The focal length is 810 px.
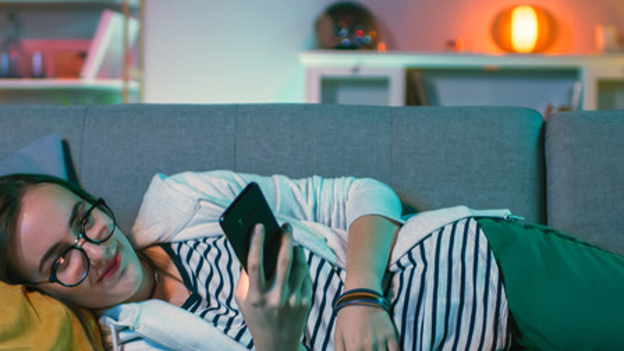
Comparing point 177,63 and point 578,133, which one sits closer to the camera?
point 578,133

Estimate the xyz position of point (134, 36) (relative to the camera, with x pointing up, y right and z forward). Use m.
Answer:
(0.70, -0.90, 4.13)

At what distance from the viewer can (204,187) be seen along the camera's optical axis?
1.42 metres

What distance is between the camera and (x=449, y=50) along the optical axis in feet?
13.1

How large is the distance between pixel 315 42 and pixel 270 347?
332 centimetres

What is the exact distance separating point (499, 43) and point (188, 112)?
2.74m

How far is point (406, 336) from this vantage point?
1189 millimetres

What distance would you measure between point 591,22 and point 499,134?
107 inches

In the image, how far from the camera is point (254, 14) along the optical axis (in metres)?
4.14

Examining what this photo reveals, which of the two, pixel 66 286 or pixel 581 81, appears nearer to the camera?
pixel 66 286

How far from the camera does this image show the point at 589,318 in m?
1.16

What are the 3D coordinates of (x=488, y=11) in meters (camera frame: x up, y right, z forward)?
(0.82, 0.88, 4.06)

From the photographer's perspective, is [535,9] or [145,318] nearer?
[145,318]

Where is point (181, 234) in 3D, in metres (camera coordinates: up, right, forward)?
(-0.10, -0.22, 1.39)

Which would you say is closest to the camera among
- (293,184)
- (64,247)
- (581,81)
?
(64,247)

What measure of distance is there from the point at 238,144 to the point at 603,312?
77 centimetres

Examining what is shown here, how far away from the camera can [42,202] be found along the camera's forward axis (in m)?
1.25

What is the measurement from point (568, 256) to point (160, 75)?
3.21 meters

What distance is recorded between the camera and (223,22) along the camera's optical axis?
13.6 ft

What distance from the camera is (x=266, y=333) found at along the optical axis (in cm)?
88

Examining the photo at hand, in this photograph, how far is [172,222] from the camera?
1388 mm

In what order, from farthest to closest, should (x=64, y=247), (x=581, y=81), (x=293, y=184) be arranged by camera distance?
(x=581, y=81), (x=293, y=184), (x=64, y=247)

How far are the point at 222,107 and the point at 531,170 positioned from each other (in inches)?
25.0
